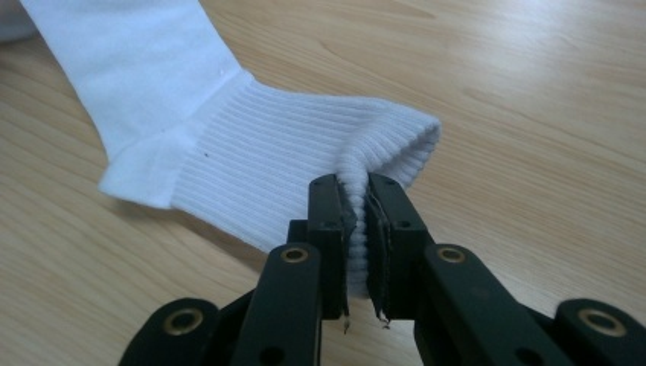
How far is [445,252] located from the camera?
72 millimetres

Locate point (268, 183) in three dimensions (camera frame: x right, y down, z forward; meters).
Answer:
(-0.022, 0.000, 0.139)

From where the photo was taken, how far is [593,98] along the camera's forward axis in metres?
0.177

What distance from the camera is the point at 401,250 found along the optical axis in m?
0.075

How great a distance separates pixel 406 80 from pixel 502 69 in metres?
0.056

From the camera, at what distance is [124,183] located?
0.156m

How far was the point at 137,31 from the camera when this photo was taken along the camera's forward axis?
0.638 feet

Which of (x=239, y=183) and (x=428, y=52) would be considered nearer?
(x=239, y=183)

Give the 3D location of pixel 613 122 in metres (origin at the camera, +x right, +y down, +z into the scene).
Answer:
(0.150, -0.031, 0.170)

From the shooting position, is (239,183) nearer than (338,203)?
No

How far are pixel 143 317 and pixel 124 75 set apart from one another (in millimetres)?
131

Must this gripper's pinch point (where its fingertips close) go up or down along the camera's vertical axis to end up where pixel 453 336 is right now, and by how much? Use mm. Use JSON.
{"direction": "down", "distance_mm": 20}

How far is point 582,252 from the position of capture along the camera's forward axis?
142 mm

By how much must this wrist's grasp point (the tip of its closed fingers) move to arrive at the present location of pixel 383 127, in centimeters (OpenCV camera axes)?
(1.5, -2.8, 1.8)

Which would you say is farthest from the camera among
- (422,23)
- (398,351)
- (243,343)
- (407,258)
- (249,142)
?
(422,23)

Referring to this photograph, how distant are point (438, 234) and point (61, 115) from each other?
224 millimetres

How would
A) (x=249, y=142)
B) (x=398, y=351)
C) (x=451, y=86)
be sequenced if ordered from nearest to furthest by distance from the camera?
(x=398, y=351), (x=249, y=142), (x=451, y=86)

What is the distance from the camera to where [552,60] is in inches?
7.53

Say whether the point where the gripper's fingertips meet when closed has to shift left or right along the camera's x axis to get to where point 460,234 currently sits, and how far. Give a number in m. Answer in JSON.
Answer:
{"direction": "right", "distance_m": 0.054}

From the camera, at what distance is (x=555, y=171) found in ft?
0.524

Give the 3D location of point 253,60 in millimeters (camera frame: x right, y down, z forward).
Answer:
(-43, -77, 207)

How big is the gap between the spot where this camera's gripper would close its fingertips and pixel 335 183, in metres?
0.011

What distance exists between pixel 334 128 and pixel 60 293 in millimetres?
144

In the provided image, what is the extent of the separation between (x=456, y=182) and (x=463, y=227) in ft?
0.076

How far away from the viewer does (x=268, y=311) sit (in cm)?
5.5

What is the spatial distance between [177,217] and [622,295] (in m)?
0.197

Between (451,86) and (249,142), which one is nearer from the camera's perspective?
(249,142)
